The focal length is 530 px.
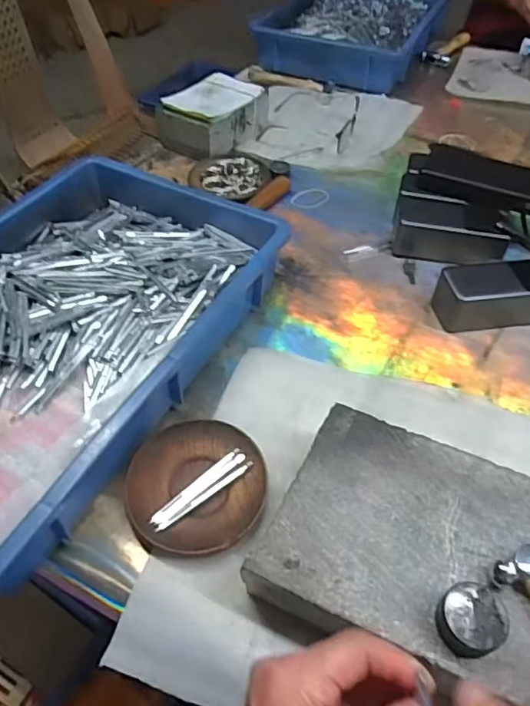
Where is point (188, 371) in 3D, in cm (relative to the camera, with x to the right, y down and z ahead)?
(-6.8, 1.6, 47.6)

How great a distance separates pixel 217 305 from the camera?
0.48 metres

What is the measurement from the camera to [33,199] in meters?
0.58

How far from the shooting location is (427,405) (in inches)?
19.61

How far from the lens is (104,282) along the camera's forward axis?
0.56 metres

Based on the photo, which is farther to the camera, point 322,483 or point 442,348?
point 442,348

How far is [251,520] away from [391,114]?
72.5 cm

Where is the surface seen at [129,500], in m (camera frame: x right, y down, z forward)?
(-0.110, 0.120, 0.431)

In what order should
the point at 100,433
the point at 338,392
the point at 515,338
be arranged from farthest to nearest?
1. the point at 515,338
2. the point at 338,392
3. the point at 100,433

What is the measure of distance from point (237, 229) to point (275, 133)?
319mm

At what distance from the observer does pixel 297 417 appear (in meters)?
0.49

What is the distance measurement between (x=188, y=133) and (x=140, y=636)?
636 mm

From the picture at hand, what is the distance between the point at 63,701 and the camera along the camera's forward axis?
56.0cm

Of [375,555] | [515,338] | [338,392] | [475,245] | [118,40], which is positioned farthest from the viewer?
[118,40]

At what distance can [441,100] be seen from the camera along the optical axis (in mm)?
938

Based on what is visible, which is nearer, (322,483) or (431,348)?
(322,483)

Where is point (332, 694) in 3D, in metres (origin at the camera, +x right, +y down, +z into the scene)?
(0.030, 0.153, 0.238)

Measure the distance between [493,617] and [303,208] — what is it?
0.54m

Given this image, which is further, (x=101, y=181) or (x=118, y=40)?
(x=118, y=40)

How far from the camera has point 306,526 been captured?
0.37 metres

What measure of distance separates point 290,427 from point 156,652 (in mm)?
207

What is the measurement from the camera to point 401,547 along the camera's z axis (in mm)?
362

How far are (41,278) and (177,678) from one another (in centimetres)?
39.8
